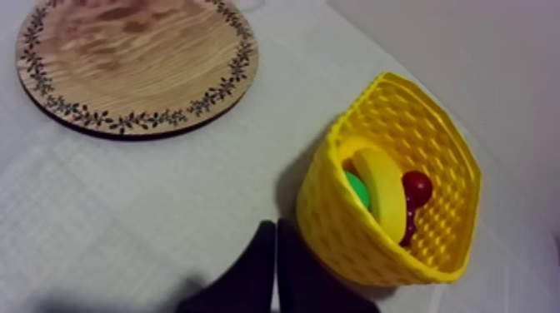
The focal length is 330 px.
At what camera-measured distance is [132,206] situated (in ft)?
0.810

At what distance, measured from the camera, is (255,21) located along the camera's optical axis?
44.6cm

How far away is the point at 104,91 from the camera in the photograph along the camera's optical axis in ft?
0.913

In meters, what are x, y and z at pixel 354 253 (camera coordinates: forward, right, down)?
(0.249, 0.053, 0.077)

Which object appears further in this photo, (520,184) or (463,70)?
(520,184)

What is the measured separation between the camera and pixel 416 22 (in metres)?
0.534

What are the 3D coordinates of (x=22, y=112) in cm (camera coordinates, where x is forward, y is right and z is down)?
(23.0, -25.3, -4.3)

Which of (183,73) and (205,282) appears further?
(183,73)

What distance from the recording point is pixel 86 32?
0.303 meters

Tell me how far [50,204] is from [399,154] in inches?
15.78

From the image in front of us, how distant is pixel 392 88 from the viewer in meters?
0.353

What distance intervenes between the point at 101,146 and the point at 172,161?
69 millimetres

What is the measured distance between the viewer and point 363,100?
0.284 m

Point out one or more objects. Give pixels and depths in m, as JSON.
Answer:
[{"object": "glossy small red fruit", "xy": [417, 186], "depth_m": 0.363}, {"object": "yellow basket", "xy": [358, 241], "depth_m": 0.237}]

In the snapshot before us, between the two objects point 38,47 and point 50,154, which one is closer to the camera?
point 50,154

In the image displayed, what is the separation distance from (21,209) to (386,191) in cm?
32.5

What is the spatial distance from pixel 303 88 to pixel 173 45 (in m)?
0.173

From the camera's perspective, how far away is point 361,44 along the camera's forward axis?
54.8 centimetres
